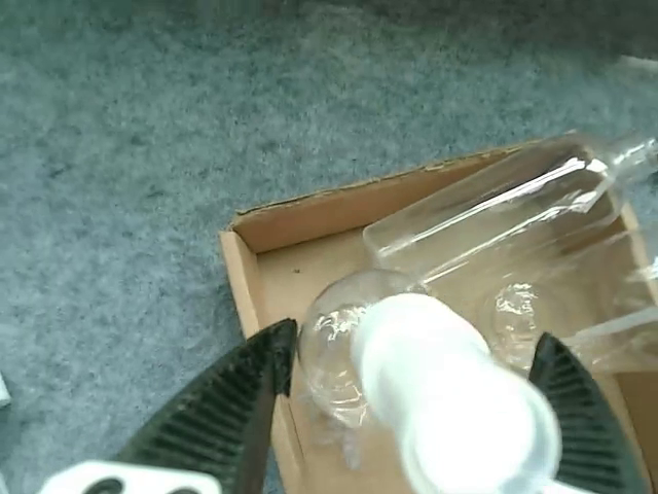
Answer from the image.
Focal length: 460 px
* **depth offset the point at [190, 325] relative to the cardboard box at [240, 277]:** 3.4 centimetres
* **far object the point at [252, 383] vs the point at [158, 274]:** The point at [158, 274]
* **nearer item, the point at [559, 29] vs the point at [1, 147]:** The point at [1, 147]
* **the point at [599, 423] depth value:** 8.2 centimetres
* **the cardboard box at [240, 277]–the point at [559, 29] distance:** 21.9 centimetres
* **estimated depth of the point at [51, 149]:** 20.7 centimetres
* **distance from the point at [158, 274] to the point at [1, 147]:** 9.2 centimetres
